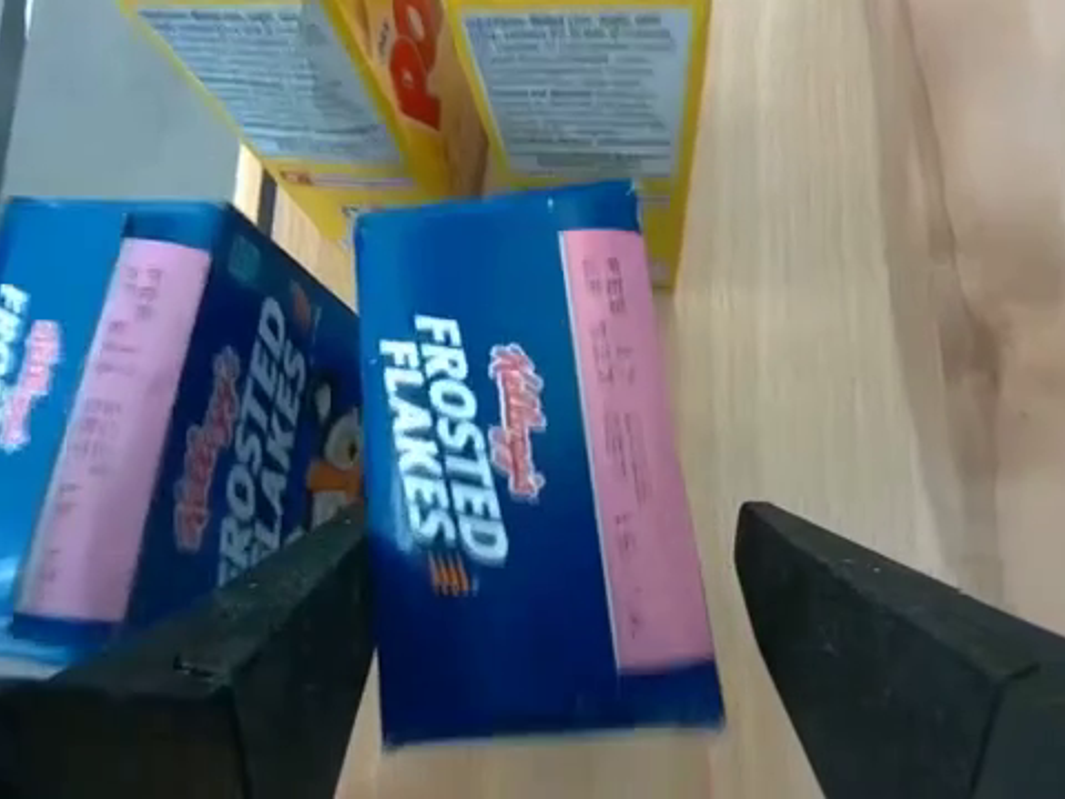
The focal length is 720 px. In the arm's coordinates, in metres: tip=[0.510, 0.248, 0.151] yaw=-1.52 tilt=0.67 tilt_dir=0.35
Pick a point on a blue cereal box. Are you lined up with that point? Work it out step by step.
Blue cereal box: pixel (533, 456)
Going straight down, the gripper lands at: (565, 531)
Gap right in the image ≈ 0.000 m
Gap up in the image ≈ 0.007 m
Image right, in the arm's axes = (cos(yaw), sin(yaw)) = (cos(-1.52), sin(-1.52)) = (0.051, -0.999)
Image up, in the arm's axes = (-sin(yaw), cos(yaw)) = (0.999, 0.051)
Move = gap right × image right + gap up × image up = 0.000 × (0.051, -0.999) + 0.007 × (0.999, 0.051) = (0.007, 0.000) m
Target = tip + move = (0.510, 0.248) + (0.007, 0.000) = (0.517, 0.248) m
Length of the move = √(0.007² + 0.000²) = 0.007 m
Lined up (within 0.02 m)? 0.007 < 0.02, so yes
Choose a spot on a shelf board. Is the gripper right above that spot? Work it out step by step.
Shelf board: pixel (848, 267)
Going straight down, the gripper lands at: (565, 531)
Gap right in the image ≈ 0.071 m
Gap up in the image ≈ 0.085 m
Image right, in the arm's axes = (cos(yaw), sin(yaw)) = (cos(-1.52), sin(-1.52)) = (0.051, -0.999)
Image up, in the arm's axes = (-sin(yaw), cos(yaw)) = (0.999, 0.051)
Move = gap right × image right + gap up × image up = 0.071 × (0.051, -0.999) + 0.085 × (0.999, 0.051) = (0.089, -0.067) m
Target = tip + move = (0.510, 0.248) + (0.089, -0.067) = (0.599, 0.181) m
Length of the move = √(0.089² + (-0.067)²) = 0.111 m
Lined up (within 0.02 m)? 0.111 ≥ 0.02, so no
